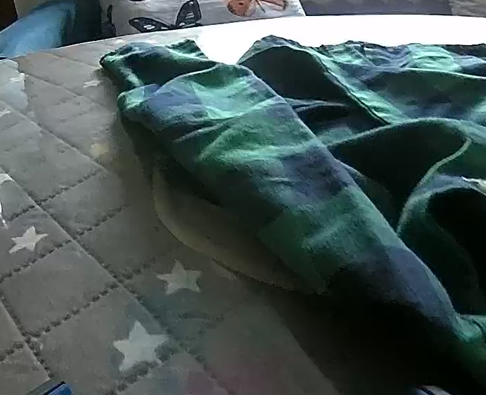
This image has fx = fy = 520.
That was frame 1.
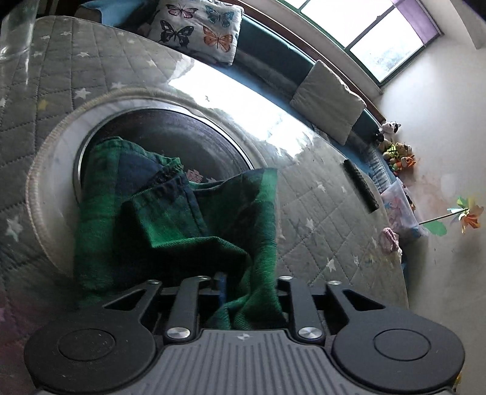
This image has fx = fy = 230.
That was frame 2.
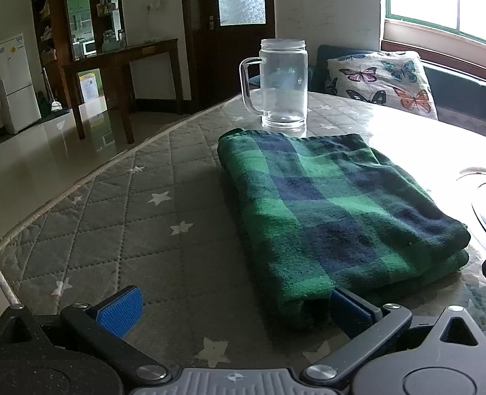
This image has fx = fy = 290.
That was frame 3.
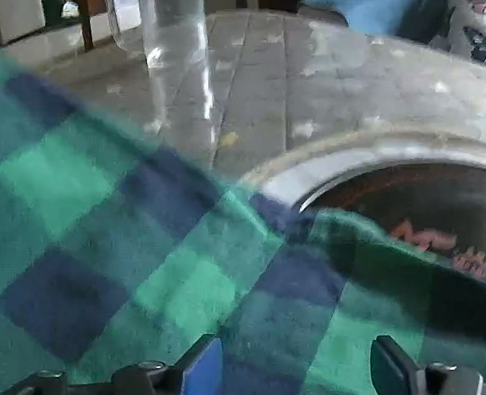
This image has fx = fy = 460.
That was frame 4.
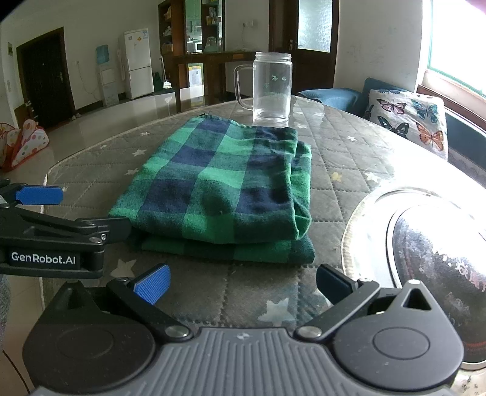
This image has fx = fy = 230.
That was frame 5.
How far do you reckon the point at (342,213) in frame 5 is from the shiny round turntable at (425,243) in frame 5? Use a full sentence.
From the point at (342,213) in frame 5 to the shiny round turntable at (425,243) in frame 5 it is 11.2 centimeters.

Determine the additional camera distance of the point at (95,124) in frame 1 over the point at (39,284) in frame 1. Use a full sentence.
The difference in camera distance, the point at (95,124) in frame 1 minus the point at (39,284) in frame 1, is 16.5 centimeters.

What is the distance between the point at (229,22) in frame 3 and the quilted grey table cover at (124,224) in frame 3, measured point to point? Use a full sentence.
Measured in 3D, the distance from the point at (229,22) in frame 3 to the quilted grey table cover at (124,224) in frame 3 is 275.4 centimeters.

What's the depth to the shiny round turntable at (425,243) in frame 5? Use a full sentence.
The distance from the camera to the shiny round turntable at (425,243) in frame 5 is 19.7 centimeters.

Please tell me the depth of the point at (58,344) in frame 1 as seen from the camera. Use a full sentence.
The point at (58,344) in frame 1 is at a depth of 21.5 centimeters.

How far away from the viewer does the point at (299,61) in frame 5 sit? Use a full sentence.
The distance between the camera and the point at (299,61) in frame 5 comes out to 217.7 centimeters.

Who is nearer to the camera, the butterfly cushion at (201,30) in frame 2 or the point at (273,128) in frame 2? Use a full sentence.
Comparing how far the butterfly cushion at (201,30) in frame 2 and the point at (273,128) in frame 2 are from the camera, the nearer is the point at (273,128) in frame 2.

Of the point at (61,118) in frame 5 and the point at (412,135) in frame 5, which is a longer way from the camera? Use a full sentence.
Given the point at (61,118) in frame 5 and the point at (412,135) in frame 5, the farther one from the lens is the point at (61,118) in frame 5.

